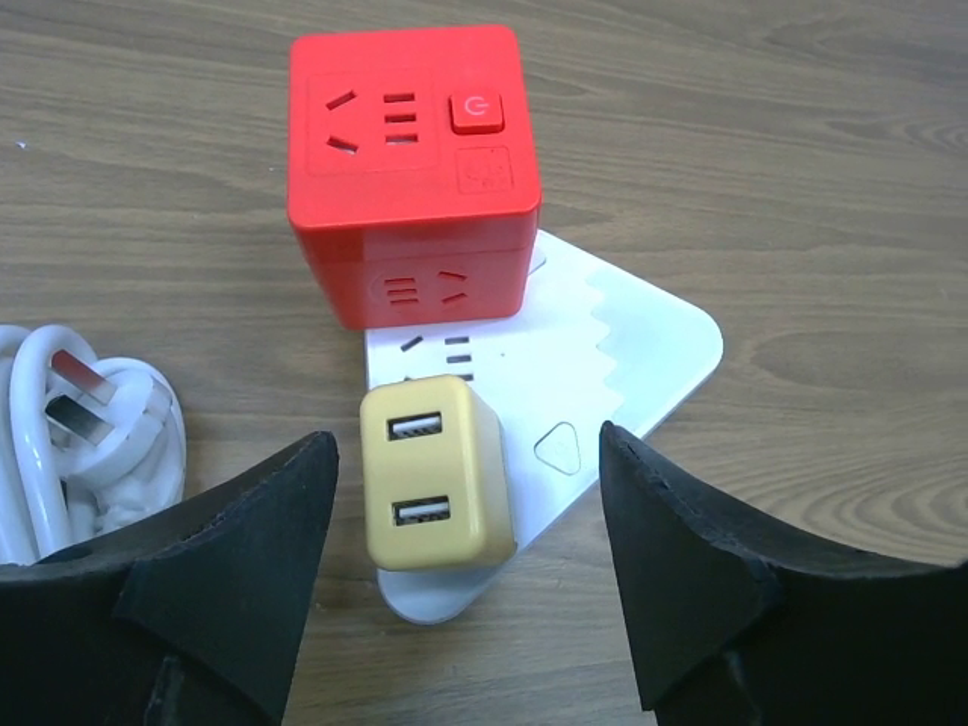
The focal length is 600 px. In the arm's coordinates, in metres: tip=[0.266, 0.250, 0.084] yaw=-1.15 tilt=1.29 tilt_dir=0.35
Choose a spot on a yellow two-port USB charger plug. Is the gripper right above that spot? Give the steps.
Yellow two-port USB charger plug: pixel (439, 477)
Going straight down, the gripper lands at: (466, 444)
Offset right in the picture ≈ -0.008 m
Offset up in the picture ≈ -0.010 m
Picture right, in the arm's axes = (cos(yaw), sin(yaw)) = (cos(-1.15), sin(-1.15)) = (0.408, -0.913)
Picture up, in the arm's axes = (-sin(yaw), cos(yaw)) = (0.913, 0.408)
Move = offset right · picture right + offset up · picture up = -0.008 · (0.408, -0.913) + (-0.010) · (0.913, 0.408) = (-0.012, 0.003) m
Target = tip + move = (0.266, 0.250) + (-0.012, 0.003) = (0.254, 0.253) m
Distance to move = √((-0.012)² + 0.003²) = 0.012 m
Lined up (within 0.02 m)? 0.012 < 0.02, so yes
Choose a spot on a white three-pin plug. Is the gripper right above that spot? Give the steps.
White three-pin plug: pixel (83, 409)
Going straight down, the gripper lands at: (466, 444)
Offset right in the picture ≈ -0.096 m
Offset up in the picture ≈ 0.010 m
Picture right, in the arm's axes = (cos(yaw), sin(yaw)) = (cos(-1.15), sin(-1.15)) = (0.408, -0.913)
Picture up, in the arm's axes = (-sin(yaw), cos(yaw)) = (0.913, 0.408)
Move = offset right · picture right + offset up · picture up = -0.096 · (0.408, -0.913) + 0.010 · (0.913, 0.408) = (-0.030, 0.092) m
Target = tip + move = (0.266, 0.250) + (-0.030, 0.092) = (0.236, 0.342) m
Distance to move = √((-0.030)² + 0.092²) = 0.097 m
Lined up (within 0.02 m)? 0.097 ≥ 0.02, so no
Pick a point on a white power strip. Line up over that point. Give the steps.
White power strip: pixel (620, 341)
Going straight down, the gripper lands at: (466, 444)
Offset right in the picture ≈ 0.056 m
Offset up in the picture ≈ 0.045 m
Picture right, in the arm's axes = (cos(yaw), sin(yaw)) = (cos(-1.15), sin(-1.15)) = (0.408, -0.913)
Picture up, in the arm's axes = (-sin(yaw), cos(yaw)) = (0.913, 0.408)
Move = offset right · picture right + offset up · picture up = 0.056 · (0.408, -0.913) + 0.045 · (0.913, 0.408) = (0.064, -0.033) m
Target = tip + move = (0.266, 0.250) + (0.064, -0.033) = (0.330, 0.217) m
Distance to move = √(0.064² + (-0.033)²) = 0.072 m
Lined up before moving (within 0.02 m)? 0.072 ≥ 0.02, so no
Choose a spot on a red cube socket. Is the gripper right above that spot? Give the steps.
Red cube socket: pixel (412, 167)
Going straight down, the gripper lands at: (466, 444)
Offset right in the picture ≈ -0.019 m
Offset up in the picture ≈ 0.058 m
Picture right, in the arm's axes = (cos(yaw), sin(yaw)) = (cos(-1.15), sin(-1.15)) = (0.408, -0.913)
Picture up, in the arm's axes = (-sin(yaw), cos(yaw)) = (0.913, 0.408)
Move = offset right · picture right + offset up · picture up = -0.019 · (0.408, -0.913) + 0.058 · (0.913, 0.408) = (0.045, 0.041) m
Target = tip + move = (0.266, 0.250) + (0.045, 0.041) = (0.311, 0.291) m
Distance to move = √(0.045² + 0.041²) = 0.061 m
Lined up (within 0.02 m)? 0.061 ≥ 0.02, so no
